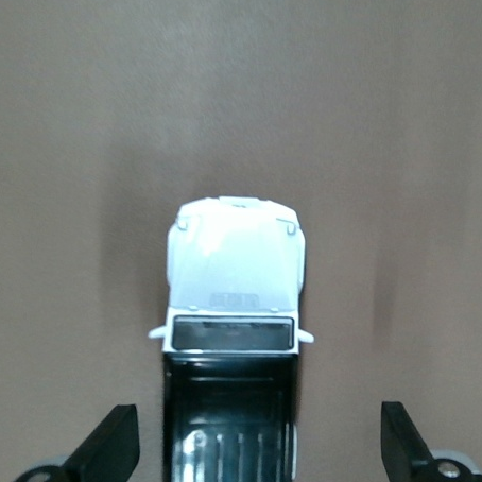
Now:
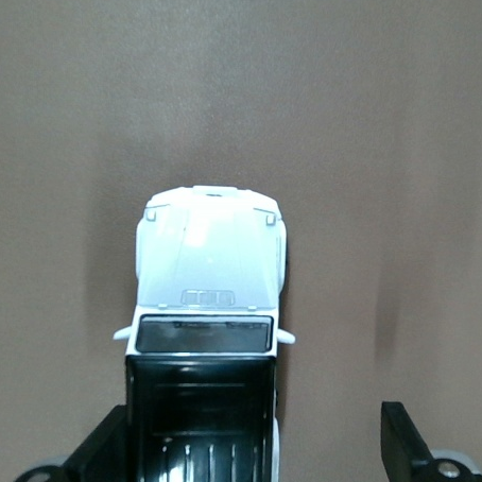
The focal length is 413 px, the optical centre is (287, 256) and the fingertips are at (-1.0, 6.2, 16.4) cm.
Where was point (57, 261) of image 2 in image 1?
[75, 261]
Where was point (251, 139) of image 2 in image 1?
[269, 152]
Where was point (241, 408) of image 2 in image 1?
[266, 401]
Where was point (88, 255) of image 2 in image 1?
[105, 255]
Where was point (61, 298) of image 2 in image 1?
[77, 296]
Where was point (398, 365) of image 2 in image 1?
[397, 358]
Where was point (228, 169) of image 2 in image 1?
[248, 180]
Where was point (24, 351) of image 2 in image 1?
[43, 346]
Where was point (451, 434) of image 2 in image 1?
[449, 427]
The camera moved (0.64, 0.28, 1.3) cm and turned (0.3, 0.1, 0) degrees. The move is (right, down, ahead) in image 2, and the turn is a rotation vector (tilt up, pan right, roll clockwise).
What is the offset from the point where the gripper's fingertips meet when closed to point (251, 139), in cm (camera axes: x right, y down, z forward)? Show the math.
In image 1: (269, 152)
Lens distortion: small
With the camera's turn undone = (269, 152) rotated by (-0.3, -0.1, 0) degrees = (268, 154)
Parallax in x = 268 - 251 = 17 px
Pixels from centre = 268 - 287 = -19 px
Depth = (focal length × move right - pixels from centre × move ahead) / parallax = (413 × 0.64 - (-19) × 1.3) / 17 = (264.32 - (-24.7)) / 17 = 289.02 / 17 = 17.0 cm
Right of the camera = (x - centre x) × depth / focal length = (251 - 287) × 17.0 / 413 = -1.5 cm
Down from the camera = (y - centre y) × depth / focal length = (139 - 256) × 17.0 / 413 = -4.8 cm
Offset = (right, down, depth) - fingertips = (-1.5, -4.8, 17.0) - (-1.0, 6.2, 16.4) = (-0.5, -11.0, 0.6) cm
If I closed now, would that point be between the fingertips? no
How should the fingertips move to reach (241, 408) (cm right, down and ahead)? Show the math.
In image 1: (266, 401)
Lens distortion: small
With the camera's turn undone = (266, 401) rotated by (-0.3, -0.1, 0) degrees = (265, 403)
Parallax in x = 265 - 241 = 24 px
Pixels from centre = 265 - 287 = -22 px
Depth = (focal length × move right - pixels from centre × move ahead) / parallax = (413 × 0.64 - (-22) × 1.3) / 24 = (264.32 - (-28.6)) / 24 = 292.92 / 24 = 12.2 cm
Right of the camera = (x - centre x) × depth / focal length = (241 - 287) × 12.2 / 413 = -1.4 cm
Down from the camera = (y - centre y) × depth / focal length = (408 - 256) × 12.2 / 413 = 4.5 cm
Offset = (right, down, depth) - fingertips = (-1.4, 4.5, 12.2) - (-1.0, 6.2, 16.4) = (-0.4, -1.7, -4.2) cm
If I closed now, would that point be between the fingertips? no
